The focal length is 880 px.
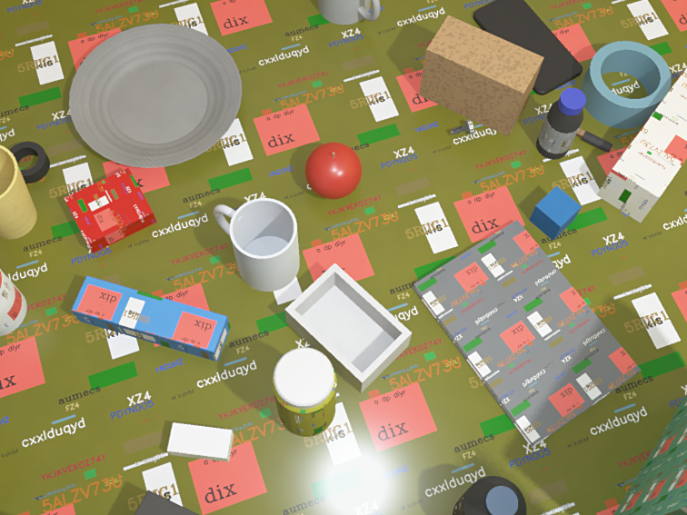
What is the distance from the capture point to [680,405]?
3.238 feet

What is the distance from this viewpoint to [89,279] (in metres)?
1.00

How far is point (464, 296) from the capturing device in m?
1.03

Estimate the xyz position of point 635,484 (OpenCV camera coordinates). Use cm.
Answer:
(31.1, 24.2, 93.5)

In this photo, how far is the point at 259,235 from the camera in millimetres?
1057

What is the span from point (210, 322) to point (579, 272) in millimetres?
442

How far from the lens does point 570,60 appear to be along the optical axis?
3.834 ft

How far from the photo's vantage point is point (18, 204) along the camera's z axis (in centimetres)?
100.1

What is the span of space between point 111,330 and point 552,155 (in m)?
0.58

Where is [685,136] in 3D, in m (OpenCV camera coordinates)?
(0.412, -0.145, 1.053)

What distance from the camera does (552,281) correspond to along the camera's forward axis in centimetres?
103.6

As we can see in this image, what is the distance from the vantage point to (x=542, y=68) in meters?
1.16

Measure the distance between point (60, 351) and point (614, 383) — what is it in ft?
2.07

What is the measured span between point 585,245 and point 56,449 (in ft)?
2.16

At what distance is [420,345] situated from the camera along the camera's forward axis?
3.328 ft

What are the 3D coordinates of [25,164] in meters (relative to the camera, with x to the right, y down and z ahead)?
(-0.399, -0.116, 1.102)

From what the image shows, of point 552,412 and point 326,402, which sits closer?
point 326,402

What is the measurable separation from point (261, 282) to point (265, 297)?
0.03 metres

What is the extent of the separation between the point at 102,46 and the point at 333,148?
351 mm

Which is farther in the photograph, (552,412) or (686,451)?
(552,412)
